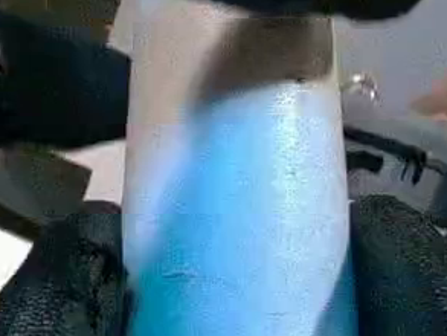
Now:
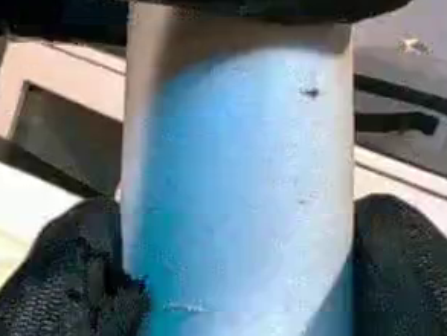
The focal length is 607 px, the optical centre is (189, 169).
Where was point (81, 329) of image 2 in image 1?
on the gripper
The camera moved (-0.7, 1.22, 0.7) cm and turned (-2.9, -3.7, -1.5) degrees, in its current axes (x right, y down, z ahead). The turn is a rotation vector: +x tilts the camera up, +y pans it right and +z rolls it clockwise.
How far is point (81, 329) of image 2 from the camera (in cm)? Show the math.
Match in image 1: it moves with the camera, so can't triangulate
Depth ≈ 7.7 cm
